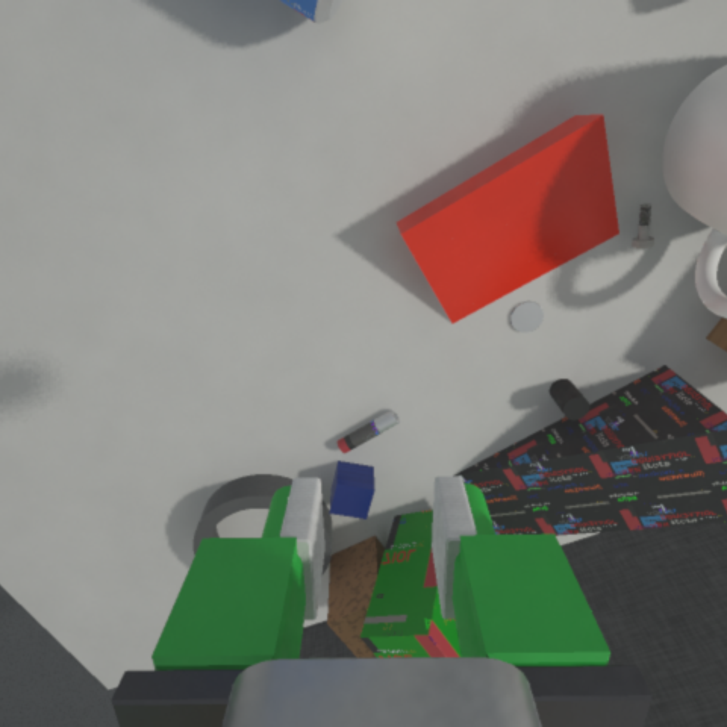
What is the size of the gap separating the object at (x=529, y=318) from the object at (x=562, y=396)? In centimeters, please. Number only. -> 4.1
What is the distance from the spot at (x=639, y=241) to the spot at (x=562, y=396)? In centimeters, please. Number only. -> 10.0
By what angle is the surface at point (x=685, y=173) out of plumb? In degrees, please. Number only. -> 6
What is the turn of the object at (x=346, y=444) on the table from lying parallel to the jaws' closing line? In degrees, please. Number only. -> 32
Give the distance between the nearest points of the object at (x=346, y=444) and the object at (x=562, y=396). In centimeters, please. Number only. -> 10.1
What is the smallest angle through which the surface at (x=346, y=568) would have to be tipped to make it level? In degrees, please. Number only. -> 90
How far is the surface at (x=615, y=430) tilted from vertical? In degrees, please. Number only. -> 0
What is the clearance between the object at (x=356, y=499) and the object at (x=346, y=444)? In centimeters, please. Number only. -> 1.1
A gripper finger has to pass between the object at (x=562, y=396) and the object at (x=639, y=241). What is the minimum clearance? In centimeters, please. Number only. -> 9.0
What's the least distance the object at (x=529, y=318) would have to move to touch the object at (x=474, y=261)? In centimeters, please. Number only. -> 0.9
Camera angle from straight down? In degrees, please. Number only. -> 25
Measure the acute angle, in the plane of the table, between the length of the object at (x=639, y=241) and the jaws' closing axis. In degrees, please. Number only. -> 82
